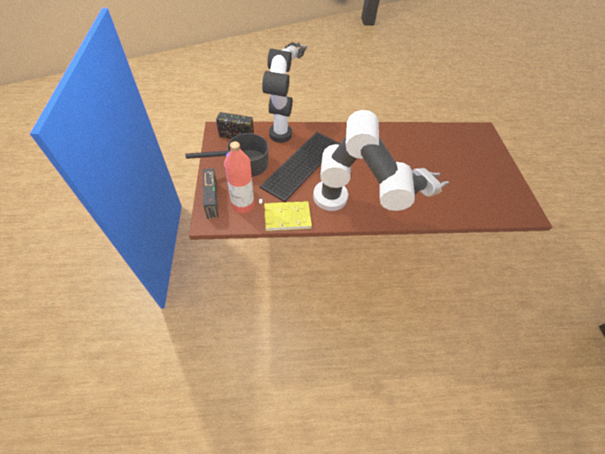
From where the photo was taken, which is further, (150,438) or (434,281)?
(434,281)

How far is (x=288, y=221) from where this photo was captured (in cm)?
131.9

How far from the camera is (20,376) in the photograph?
1.574 metres

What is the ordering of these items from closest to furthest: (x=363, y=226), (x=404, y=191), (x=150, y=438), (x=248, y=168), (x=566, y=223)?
1. (x=404, y=191)
2. (x=248, y=168)
3. (x=363, y=226)
4. (x=150, y=438)
5. (x=566, y=223)

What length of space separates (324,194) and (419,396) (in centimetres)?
106.8

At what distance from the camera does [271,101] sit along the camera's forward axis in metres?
1.447

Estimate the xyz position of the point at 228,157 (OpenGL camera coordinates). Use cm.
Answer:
(-25.0, 23.2, -115.4)

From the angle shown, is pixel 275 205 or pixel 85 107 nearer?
pixel 85 107

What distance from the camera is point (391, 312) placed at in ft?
6.071

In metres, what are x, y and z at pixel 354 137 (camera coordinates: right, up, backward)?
(0.163, 0.282, -1.080)

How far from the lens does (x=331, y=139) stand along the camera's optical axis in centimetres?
160.0

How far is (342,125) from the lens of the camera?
1.687 m

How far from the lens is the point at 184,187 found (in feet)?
7.438

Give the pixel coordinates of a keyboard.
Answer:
(298, 167)

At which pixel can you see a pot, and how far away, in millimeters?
[249, 147], 1536 millimeters

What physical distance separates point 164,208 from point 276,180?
74.2 centimetres

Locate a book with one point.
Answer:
(287, 216)

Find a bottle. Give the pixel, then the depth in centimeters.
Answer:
(239, 179), 119.3 centimeters

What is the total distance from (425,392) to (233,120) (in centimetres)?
153.8

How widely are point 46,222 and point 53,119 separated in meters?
1.457

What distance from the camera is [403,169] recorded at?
3.590 feet
